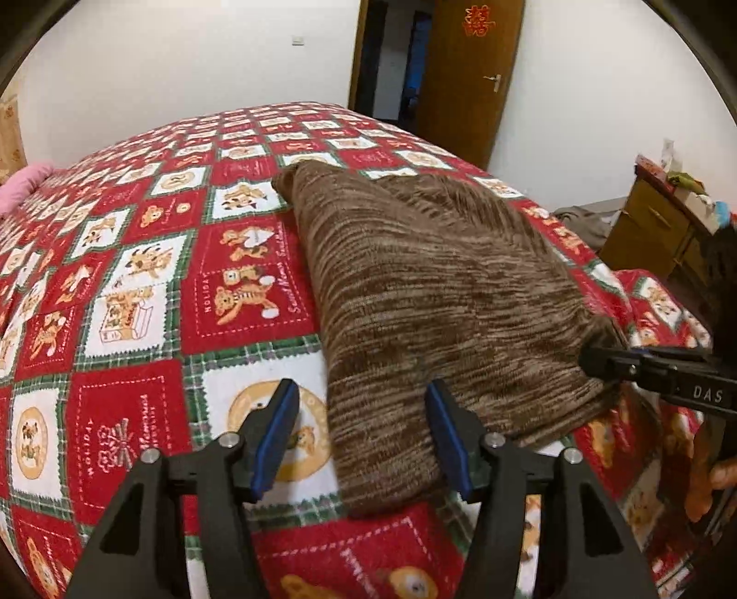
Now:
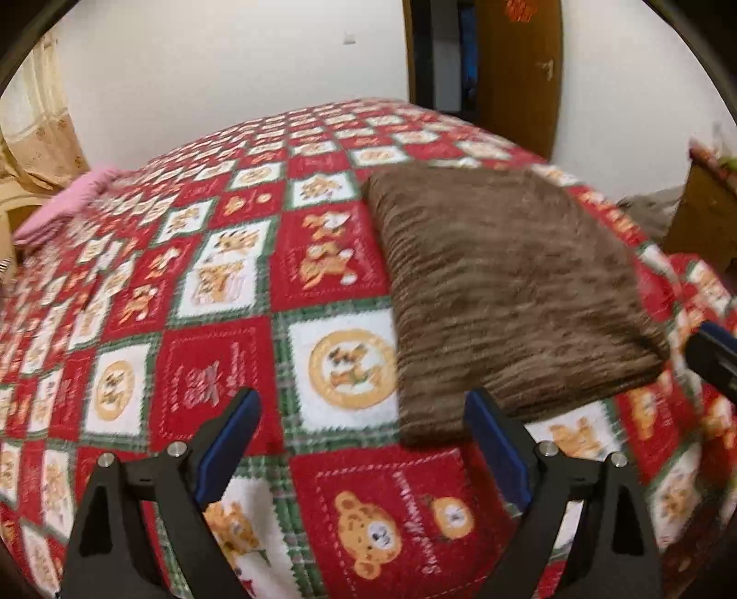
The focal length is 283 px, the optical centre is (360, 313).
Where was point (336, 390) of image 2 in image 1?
hidden
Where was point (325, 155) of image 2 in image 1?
[253, 159]
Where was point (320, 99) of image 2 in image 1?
[261, 101]
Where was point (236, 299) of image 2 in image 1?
[144, 336]
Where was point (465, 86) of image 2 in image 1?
[406, 95]
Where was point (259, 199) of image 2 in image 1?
[178, 209]
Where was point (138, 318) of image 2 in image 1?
[48, 354]
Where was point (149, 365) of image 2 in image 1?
[59, 416]
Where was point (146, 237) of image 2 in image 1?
[61, 251]
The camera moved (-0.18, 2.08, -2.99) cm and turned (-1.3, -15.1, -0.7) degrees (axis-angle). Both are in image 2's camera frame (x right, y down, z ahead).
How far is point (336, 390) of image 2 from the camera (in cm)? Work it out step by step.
Match in image 1: hidden, so can't triangulate
Depth by eye ≈ 14.9 cm
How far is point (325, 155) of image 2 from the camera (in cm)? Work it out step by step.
Match in image 1: (253, 159)
Lens distortion: too large to triangulate
Depth by eye ≈ 41.4 cm
